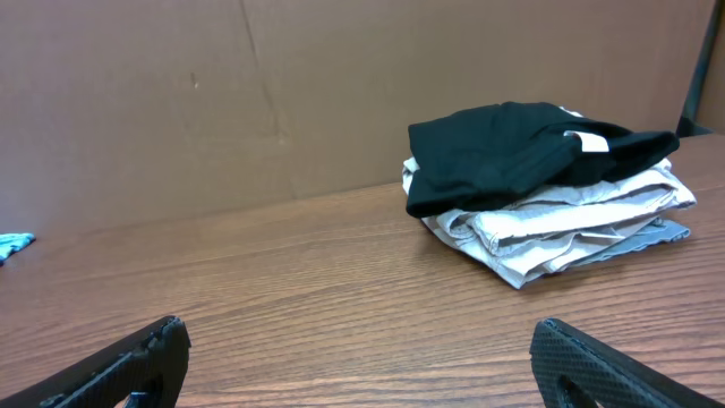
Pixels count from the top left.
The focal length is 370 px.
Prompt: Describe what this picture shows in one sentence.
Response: A stack of folded fabric, with a black piece above white and grey-blue ones, sits on a wood-grain surface in front of a plain brown panel, with two dark gripper fingers in the foreground.

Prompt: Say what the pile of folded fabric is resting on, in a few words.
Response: A brown wood-grain surface

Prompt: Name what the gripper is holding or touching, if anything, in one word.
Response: Nothing

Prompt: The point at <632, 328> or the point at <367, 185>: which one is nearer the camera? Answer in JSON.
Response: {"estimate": "point at <632, 328>"}

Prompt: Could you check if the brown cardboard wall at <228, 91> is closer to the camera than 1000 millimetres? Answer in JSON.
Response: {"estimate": true}

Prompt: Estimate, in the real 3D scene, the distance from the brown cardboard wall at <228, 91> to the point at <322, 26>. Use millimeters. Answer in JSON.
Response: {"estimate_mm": 170}

